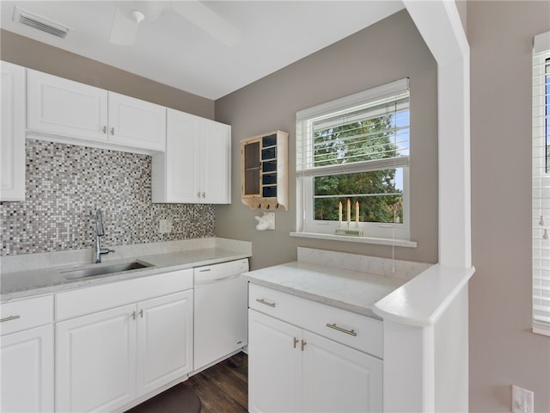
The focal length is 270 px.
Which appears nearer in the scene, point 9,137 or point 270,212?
point 9,137

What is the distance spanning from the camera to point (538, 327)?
4.17 feet

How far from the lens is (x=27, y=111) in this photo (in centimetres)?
168

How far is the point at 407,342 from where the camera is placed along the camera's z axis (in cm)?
83

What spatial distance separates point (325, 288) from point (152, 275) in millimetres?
1242

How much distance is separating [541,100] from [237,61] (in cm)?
198

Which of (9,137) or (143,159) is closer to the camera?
(9,137)

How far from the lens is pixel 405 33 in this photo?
166 centimetres

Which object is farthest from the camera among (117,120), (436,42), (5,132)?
(117,120)

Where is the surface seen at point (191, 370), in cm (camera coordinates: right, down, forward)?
(-65, 127, 211)

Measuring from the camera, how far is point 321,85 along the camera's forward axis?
2086mm

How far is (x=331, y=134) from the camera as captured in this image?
2111mm

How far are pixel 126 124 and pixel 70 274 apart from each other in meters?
1.19

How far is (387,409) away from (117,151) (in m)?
2.51

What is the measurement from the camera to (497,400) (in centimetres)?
138

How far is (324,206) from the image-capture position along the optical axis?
2170mm

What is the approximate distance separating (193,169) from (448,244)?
6.75 feet

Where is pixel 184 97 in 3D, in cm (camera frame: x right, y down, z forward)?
(-94, -113, 281)

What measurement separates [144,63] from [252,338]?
90.2 inches

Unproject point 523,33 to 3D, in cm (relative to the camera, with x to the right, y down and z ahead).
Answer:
(120, -84, 131)

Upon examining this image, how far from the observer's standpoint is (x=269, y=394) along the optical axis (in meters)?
1.58

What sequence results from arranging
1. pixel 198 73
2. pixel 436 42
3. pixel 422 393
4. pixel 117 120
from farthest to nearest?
pixel 198 73, pixel 117 120, pixel 436 42, pixel 422 393

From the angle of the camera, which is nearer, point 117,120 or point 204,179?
point 117,120
